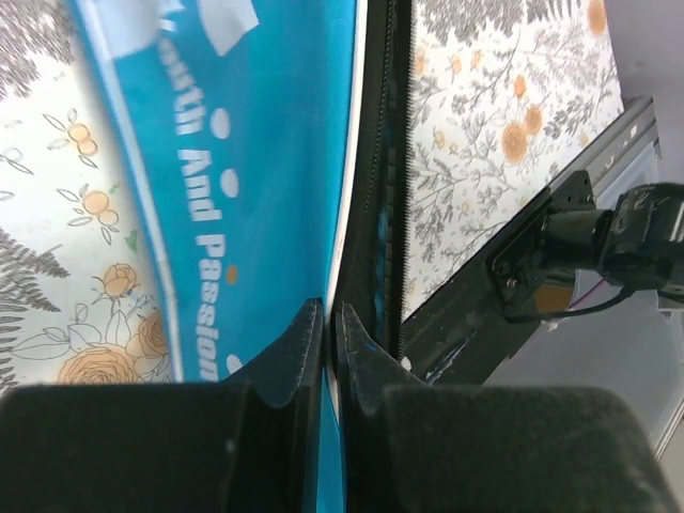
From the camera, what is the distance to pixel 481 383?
0.419 m

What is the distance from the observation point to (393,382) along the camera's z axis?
0.080 metres

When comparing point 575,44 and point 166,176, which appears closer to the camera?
point 166,176

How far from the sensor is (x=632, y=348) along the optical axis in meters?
0.608

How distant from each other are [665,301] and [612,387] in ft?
0.586

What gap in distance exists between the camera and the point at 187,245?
0.234 metres

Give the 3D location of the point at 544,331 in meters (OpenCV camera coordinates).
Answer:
(0.240, 0.081, 0.475)

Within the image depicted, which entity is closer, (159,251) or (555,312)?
(159,251)

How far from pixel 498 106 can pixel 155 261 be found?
13.33 inches

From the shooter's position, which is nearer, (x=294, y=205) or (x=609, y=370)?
(x=294, y=205)

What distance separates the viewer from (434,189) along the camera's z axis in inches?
14.19

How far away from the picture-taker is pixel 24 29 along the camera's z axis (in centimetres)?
20.1

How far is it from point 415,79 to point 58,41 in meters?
0.246

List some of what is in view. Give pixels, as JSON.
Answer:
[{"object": "black zip teeth", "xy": [405, 160]}]

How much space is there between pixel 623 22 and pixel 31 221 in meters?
0.672

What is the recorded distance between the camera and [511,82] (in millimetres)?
405

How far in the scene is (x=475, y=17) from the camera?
1.215 ft

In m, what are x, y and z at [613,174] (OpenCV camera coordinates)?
(0.363, -0.111, 0.537)
